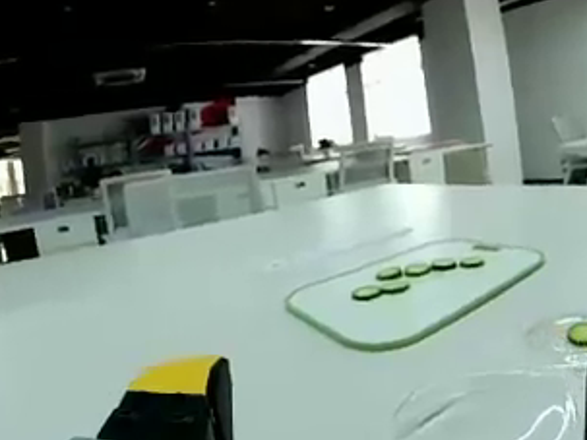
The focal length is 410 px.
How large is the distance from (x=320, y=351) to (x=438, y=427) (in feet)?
0.49

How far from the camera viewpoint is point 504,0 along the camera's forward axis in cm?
444.5

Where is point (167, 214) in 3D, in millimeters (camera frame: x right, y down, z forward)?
(-386, -8, 1210)

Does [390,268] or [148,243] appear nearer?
[390,268]

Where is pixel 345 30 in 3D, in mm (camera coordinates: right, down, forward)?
(648, -2653, 5302)

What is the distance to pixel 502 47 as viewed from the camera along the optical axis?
422.7cm

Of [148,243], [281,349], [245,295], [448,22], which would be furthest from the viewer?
[448,22]

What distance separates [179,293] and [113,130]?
6039 millimetres

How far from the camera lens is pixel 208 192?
4.138 ft

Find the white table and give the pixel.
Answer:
(64, 347)

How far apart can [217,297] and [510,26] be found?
586.8cm

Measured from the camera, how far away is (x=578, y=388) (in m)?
0.20

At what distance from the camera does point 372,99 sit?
565.9 centimetres

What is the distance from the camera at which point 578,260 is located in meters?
0.40

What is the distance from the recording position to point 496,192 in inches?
36.47

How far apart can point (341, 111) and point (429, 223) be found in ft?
17.41

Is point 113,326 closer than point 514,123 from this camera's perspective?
Yes

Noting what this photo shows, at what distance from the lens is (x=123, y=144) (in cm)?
587.0
